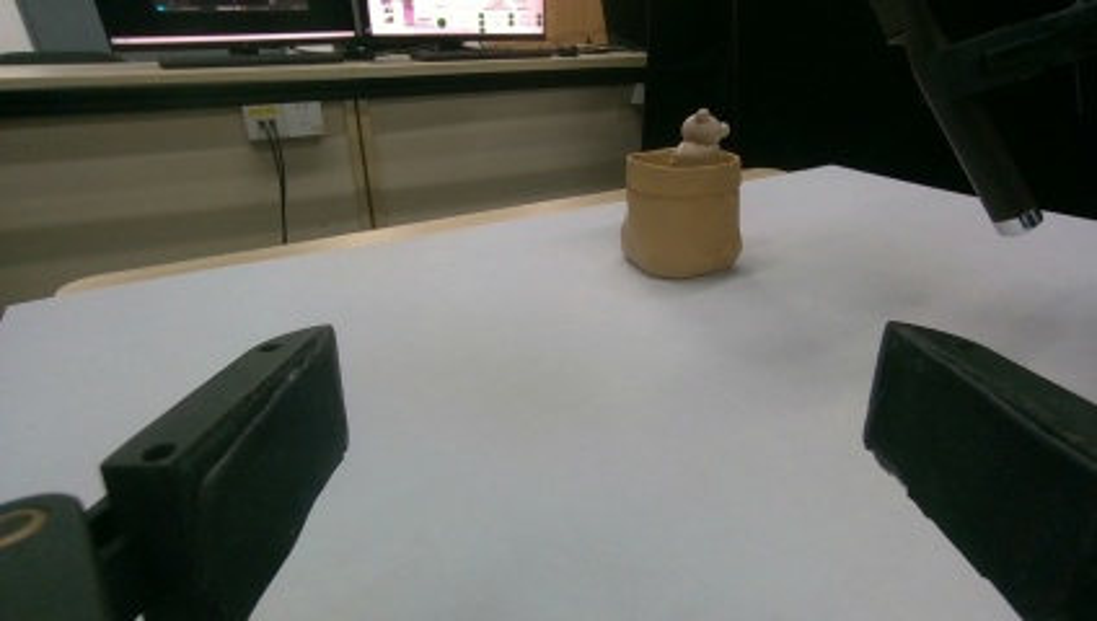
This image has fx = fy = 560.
straight-line distance the desk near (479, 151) to the small tan pot near (679, 210) = 130.7 cm
the small tan pot width across = 7.3 cm
depth of the desk = 158.4 cm
distance camera to the small tan pot = 36.7 cm
